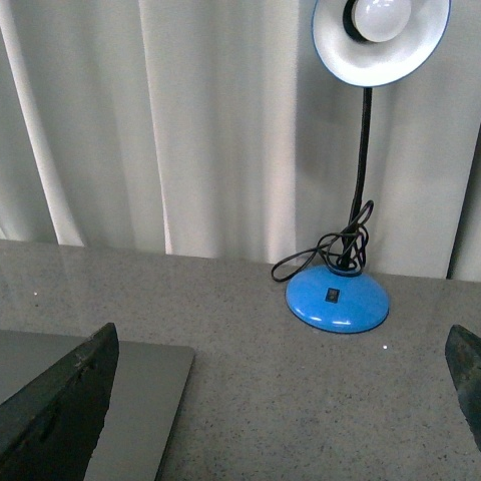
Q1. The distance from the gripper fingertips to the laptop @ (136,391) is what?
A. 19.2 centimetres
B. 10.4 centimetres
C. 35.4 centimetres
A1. C.

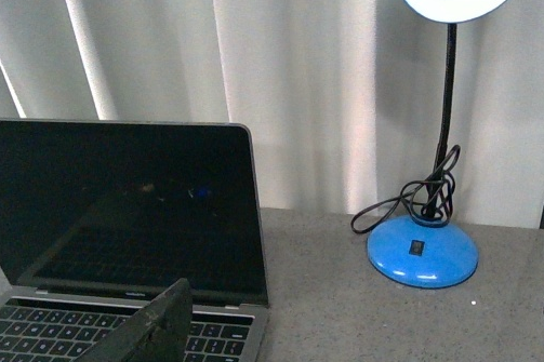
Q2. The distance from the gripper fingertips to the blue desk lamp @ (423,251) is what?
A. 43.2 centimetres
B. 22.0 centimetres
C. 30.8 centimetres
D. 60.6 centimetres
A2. A.

